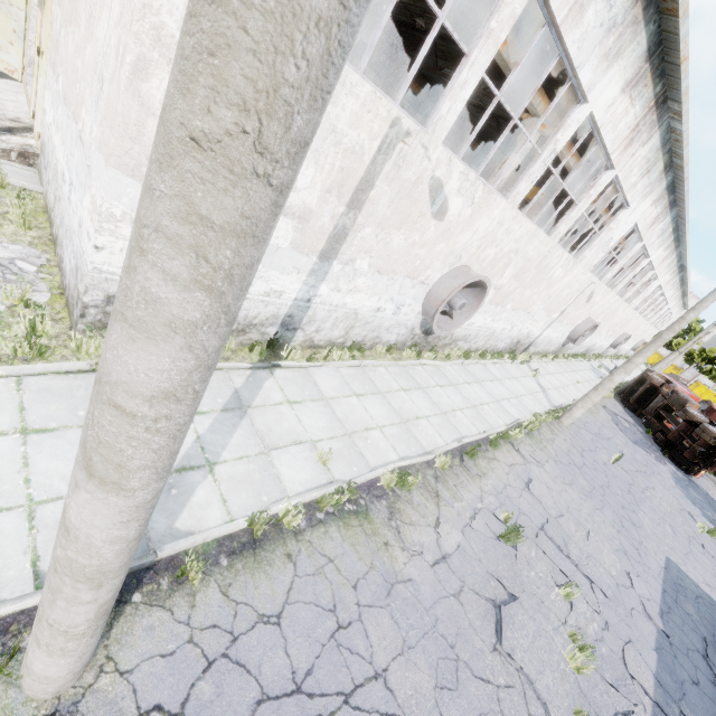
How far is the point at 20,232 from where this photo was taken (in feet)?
23.0

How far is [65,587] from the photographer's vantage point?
6.66 ft

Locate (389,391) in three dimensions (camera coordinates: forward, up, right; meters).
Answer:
(9.85, -0.91, 0.88)

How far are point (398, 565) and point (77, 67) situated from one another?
30.9 ft

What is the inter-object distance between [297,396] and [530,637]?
5944 millimetres

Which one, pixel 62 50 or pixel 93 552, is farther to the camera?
pixel 62 50

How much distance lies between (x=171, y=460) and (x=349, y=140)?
19.4ft

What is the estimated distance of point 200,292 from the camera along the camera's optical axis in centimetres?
111

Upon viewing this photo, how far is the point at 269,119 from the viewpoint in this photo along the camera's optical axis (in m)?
0.88

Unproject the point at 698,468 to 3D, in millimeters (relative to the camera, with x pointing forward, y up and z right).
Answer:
(19766, -6084, 18808)

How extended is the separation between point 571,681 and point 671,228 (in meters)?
23.3

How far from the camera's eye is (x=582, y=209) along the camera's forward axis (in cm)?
1226

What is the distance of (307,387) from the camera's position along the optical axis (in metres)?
8.05

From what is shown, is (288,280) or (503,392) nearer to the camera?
(288,280)

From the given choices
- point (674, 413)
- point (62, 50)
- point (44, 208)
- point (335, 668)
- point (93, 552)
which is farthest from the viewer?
point (674, 413)

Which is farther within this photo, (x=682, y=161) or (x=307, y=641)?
(x=682, y=161)

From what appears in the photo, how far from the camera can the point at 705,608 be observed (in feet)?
32.6

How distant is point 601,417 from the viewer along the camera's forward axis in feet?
64.3

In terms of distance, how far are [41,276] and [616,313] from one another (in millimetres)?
33940

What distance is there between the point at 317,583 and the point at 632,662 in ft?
22.0

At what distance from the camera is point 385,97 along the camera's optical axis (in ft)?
19.3

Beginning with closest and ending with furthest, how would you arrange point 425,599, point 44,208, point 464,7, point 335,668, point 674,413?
1. point 335,668
2. point 425,599
3. point 44,208
4. point 464,7
5. point 674,413

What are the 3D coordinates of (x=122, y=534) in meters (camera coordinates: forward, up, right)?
(1.80, -0.89, -1.18)
